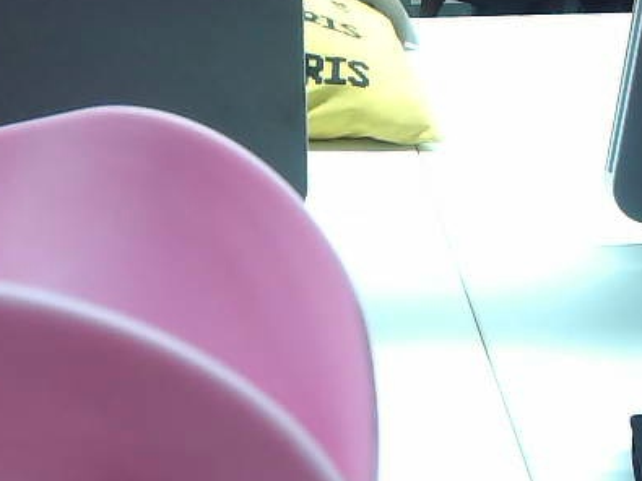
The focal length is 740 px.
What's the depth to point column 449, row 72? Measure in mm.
~905 mm

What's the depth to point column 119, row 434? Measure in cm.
~7.4 cm

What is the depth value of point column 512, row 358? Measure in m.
~0.408 m

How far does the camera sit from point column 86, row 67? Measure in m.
~0.442 m

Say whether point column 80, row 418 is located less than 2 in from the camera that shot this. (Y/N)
N

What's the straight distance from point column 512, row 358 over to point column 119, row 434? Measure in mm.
~360 mm

